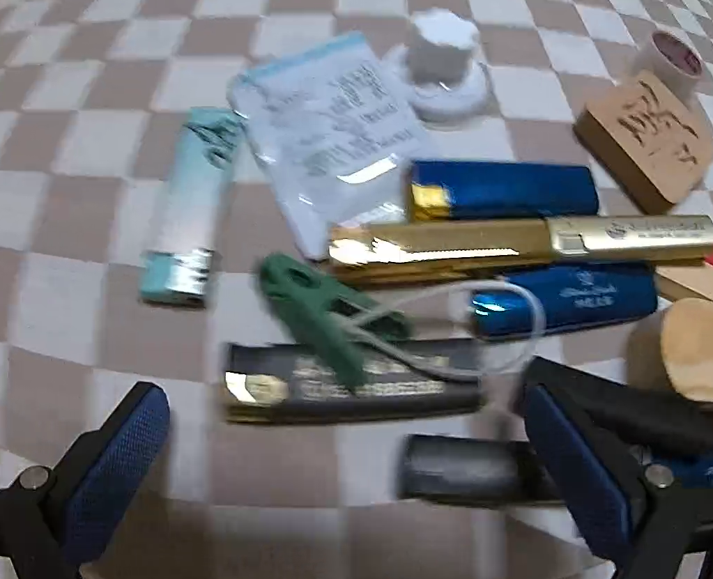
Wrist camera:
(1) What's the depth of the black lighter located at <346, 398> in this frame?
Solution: 122mm
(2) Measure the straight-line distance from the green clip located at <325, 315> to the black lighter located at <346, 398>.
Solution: 26mm
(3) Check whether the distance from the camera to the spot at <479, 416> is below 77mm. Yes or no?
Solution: no
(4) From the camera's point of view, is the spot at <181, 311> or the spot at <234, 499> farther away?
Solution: the spot at <181, 311>
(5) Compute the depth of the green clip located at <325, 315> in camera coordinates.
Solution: 130mm
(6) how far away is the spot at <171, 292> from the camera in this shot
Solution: 128mm
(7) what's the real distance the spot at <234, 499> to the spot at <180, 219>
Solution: 94mm
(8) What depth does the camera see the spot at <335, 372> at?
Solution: 125mm
